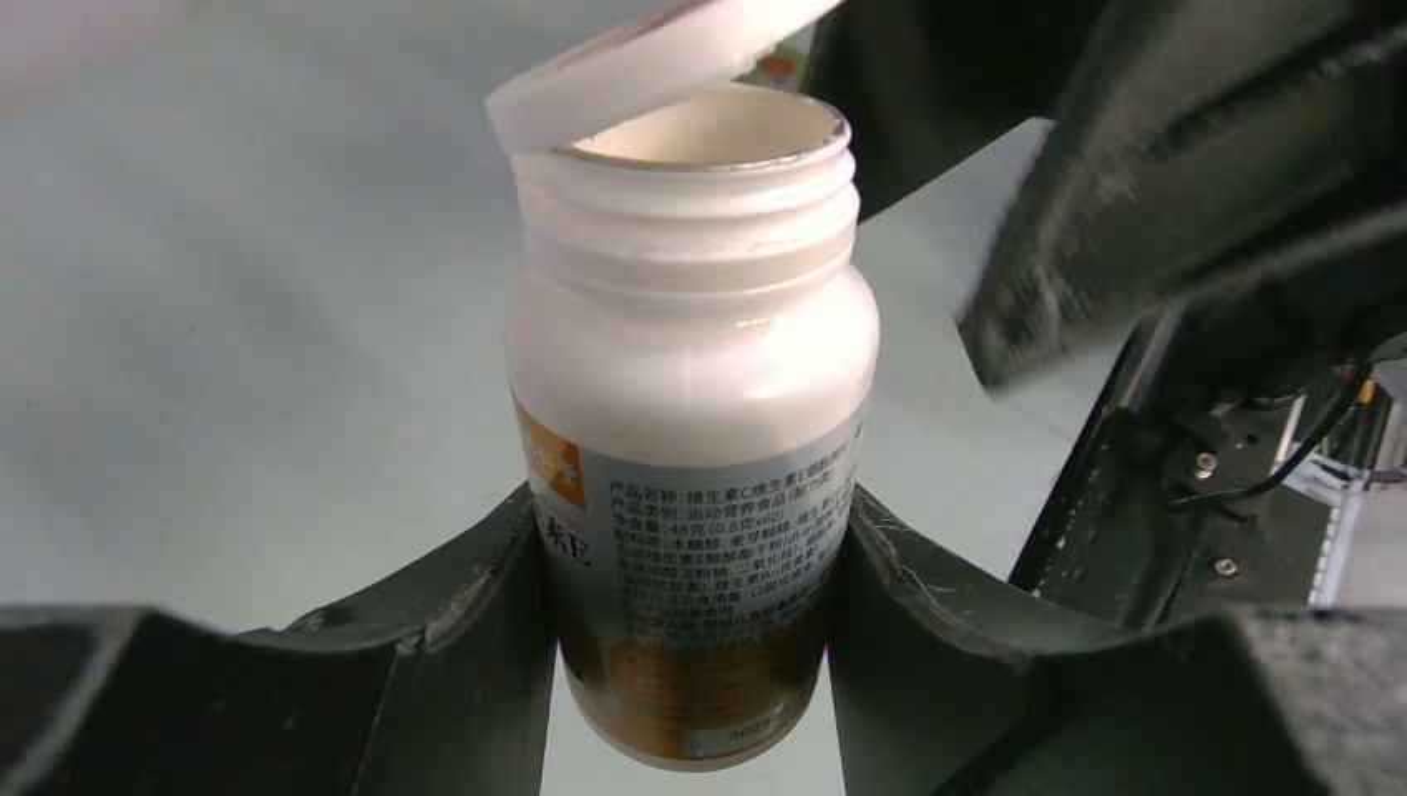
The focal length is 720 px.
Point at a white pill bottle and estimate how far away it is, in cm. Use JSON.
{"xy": [691, 335], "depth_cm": 7.7}
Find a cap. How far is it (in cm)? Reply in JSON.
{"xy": [686, 48], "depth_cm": 6.2}
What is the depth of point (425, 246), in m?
0.450
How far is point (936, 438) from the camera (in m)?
0.402
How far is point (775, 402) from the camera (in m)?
0.080
